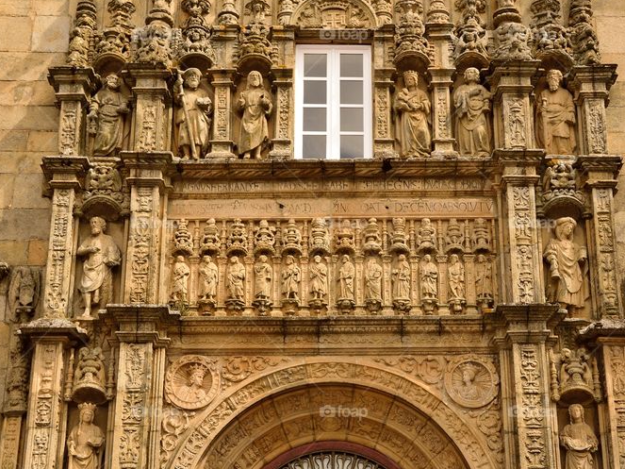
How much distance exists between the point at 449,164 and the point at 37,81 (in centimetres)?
538

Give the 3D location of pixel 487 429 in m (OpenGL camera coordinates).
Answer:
(1.97, -2.19, -14.27)

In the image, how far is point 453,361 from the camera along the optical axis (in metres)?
14.6

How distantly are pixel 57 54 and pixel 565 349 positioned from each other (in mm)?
7428

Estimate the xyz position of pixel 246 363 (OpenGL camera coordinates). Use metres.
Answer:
(-0.76, -1.49, -14.65)

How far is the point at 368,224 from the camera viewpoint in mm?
15229

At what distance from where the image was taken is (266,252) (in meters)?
15.1

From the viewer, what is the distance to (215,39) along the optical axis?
16330mm

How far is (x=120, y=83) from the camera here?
16122mm

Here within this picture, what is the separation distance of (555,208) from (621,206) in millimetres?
870

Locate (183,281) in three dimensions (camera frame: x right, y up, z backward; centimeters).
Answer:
(-152, -55, -1494)

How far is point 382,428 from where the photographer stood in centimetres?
1469

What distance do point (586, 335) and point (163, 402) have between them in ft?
16.0

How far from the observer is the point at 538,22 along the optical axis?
1632cm

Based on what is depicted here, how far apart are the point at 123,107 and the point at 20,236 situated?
2065 millimetres

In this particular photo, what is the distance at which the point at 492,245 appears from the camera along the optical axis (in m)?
15.1

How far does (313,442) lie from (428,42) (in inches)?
208

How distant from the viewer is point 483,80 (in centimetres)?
1608
